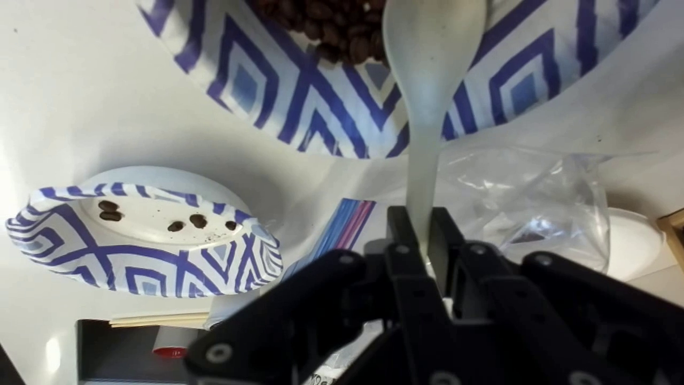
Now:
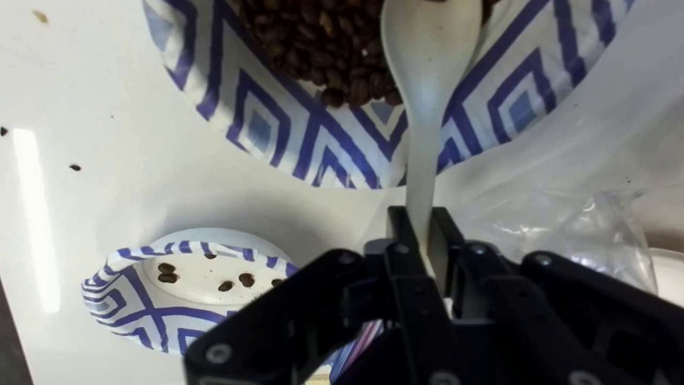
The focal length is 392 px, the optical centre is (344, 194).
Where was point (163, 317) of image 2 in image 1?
[109, 256]
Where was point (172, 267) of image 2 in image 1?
[114, 205]
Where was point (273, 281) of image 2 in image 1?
[227, 223]
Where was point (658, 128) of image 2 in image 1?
[639, 86]
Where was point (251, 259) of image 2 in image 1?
[195, 205]
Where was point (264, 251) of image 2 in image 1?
[211, 196]
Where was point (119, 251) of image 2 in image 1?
[42, 190]
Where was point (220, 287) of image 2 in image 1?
[170, 227]
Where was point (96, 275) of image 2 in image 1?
[19, 214]
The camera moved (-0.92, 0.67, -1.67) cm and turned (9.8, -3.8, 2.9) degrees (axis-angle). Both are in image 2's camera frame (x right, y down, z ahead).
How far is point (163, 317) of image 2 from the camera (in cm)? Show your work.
In image 1: (109, 256)
Lens distortion: small
Without the rotation = (109, 256) rotated by (-9.8, 3.8, -2.9) degrees = (139, 335)
Parallax in x = 139 - 163 = -24 px
Pixels from centre = 139 - 344 = -205 px
Depth = (focal length · move right - pixels from centre · move ahead) / parallax = (392 · (-0.92) - (-205) · (-1.67)) / (-24) = (-360.64 - 342.35) / (-24) = -702.99 / (-24) = 29.3 cm
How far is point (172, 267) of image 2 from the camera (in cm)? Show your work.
In image 1: (114, 205)
Lens distortion: small
Without the rotation = (114, 205) rotated by (-9.8, 3.8, -2.9) degrees = (146, 282)
Parallax in x = 146 - 172 = -26 px
Pixels from centre = 146 - 344 = -198 px
Depth = (focal length · move right - pixels from centre · move ahead) / parallax = (392 · (-0.92) - (-198) · (-1.67)) / (-26) = (-360.64 - 330.66) / (-26) = -691.3 / (-26) = 26.6 cm
